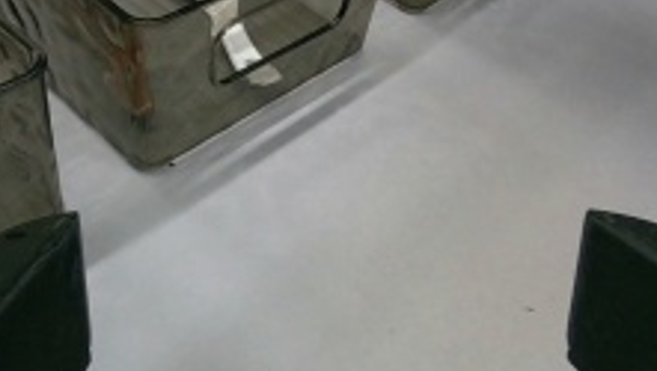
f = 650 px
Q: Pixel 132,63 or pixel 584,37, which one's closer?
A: pixel 132,63
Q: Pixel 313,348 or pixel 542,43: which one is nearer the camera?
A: pixel 313,348
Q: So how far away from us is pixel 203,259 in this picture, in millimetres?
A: 246
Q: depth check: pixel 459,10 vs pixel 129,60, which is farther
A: pixel 459,10
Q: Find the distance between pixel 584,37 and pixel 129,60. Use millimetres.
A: 289
